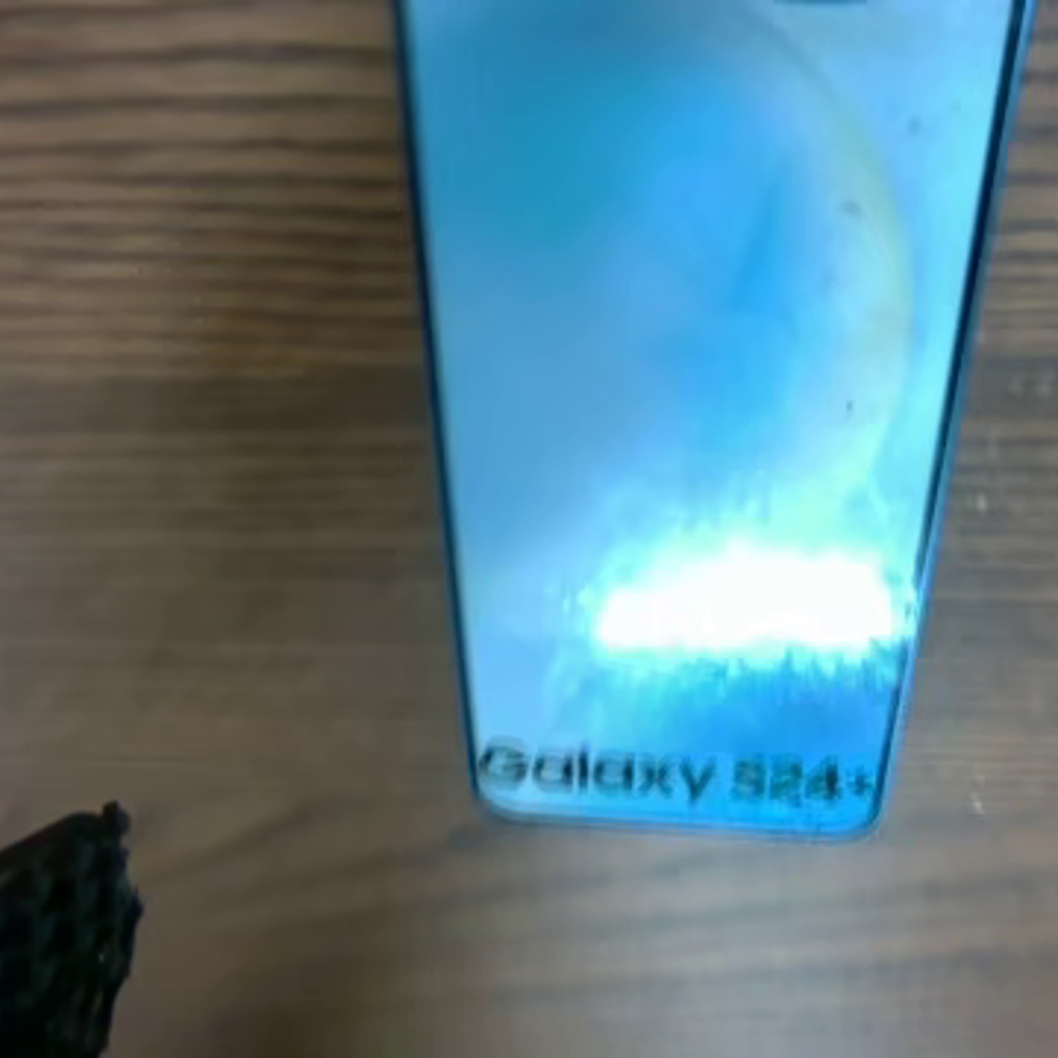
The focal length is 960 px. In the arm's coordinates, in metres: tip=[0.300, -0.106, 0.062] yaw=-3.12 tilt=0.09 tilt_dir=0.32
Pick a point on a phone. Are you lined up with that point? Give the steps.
Phone: pixel (712, 163)
Going straight down, the gripper lands at: (616, 567)
Error right in the image ≈ 0.010 m
Error up in the image ≈ 0.060 m
Image right, in the arm's axes = (cos(yaw), sin(yaw)) = (cos(-3.12), sin(-3.12)) = (-1.000, -0.022)
Image up, in the arm's axes = (-sin(yaw), cos(yaw)) = (0.022, -1.000)
Move = error right * image right + error up * image up = 0.010 * (-1.000, -0.022) + 0.060 * (0.022, -1.000) = (-0.009, -0.060) m
Target = tip + move = (0.300, -0.106) + (-0.009, -0.060) = (0.291, -0.166) m
Length of the move = sqrt((-0.009)^2 + (-0.060)^2) = 0.061 m
Lined up (within 0.02 m)? 0.061 >= 0.02, so no
